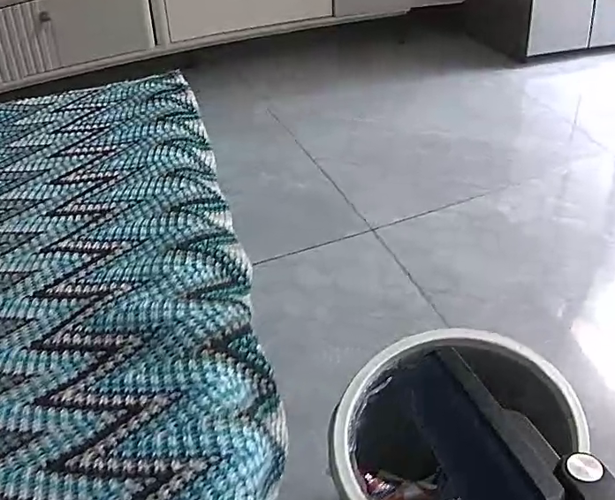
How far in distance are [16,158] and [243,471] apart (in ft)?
1.098

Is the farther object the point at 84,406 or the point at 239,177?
the point at 239,177

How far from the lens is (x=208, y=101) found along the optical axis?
5.004ft

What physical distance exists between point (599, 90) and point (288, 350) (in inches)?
58.54

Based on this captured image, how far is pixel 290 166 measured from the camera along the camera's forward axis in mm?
1266

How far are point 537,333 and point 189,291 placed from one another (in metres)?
0.772

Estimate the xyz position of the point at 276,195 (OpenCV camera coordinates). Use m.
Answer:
(-0.068, -0.117, 1.176)

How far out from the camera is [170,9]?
146.3cm

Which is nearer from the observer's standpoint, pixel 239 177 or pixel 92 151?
pixel 92 151

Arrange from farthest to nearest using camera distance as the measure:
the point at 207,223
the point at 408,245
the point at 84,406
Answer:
the point at 408,245 → the point at 207,223 → the point at 84,406

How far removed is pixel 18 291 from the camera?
0.294m

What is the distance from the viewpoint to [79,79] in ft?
5.092

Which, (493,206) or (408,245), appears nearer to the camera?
(408,245)

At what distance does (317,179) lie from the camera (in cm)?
122.4

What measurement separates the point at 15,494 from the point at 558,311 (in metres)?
0.937

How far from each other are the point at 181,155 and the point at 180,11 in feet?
4.191

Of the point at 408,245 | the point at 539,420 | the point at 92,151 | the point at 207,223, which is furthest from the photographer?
the point at 408,245

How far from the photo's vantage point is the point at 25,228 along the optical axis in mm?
340

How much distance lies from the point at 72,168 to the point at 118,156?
38 mm

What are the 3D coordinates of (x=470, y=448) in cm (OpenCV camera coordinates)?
(3.1, 3.6, 9.1)

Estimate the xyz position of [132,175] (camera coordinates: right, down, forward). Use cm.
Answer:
(-12.9, -5.5, 38.5)

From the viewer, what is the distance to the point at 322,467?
0.709 meters

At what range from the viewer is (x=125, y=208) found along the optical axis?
35.5 cm
